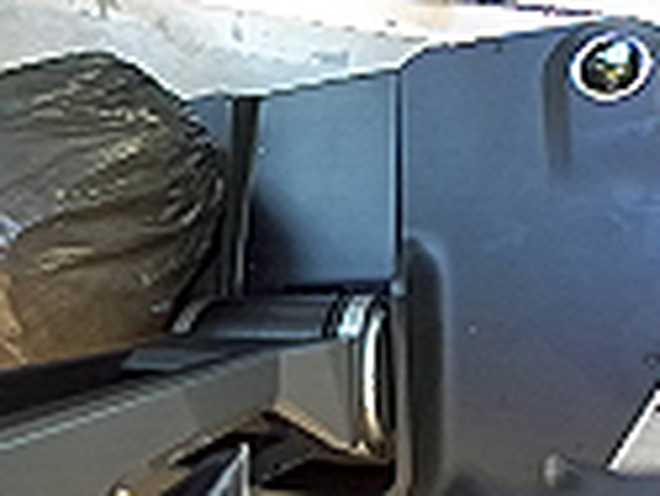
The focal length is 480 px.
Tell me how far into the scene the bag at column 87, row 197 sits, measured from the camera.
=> About 32.9 cm
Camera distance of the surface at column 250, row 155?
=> About 56.5 cm
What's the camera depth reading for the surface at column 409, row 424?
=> About 37.8 cm
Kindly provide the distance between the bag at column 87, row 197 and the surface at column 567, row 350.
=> About 37.2 cm
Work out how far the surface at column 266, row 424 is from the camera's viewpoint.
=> About 29.4 cm
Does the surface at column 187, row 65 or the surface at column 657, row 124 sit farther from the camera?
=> The surface at column 187, row 65
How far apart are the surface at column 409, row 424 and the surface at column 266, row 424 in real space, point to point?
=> About 13.5 cm
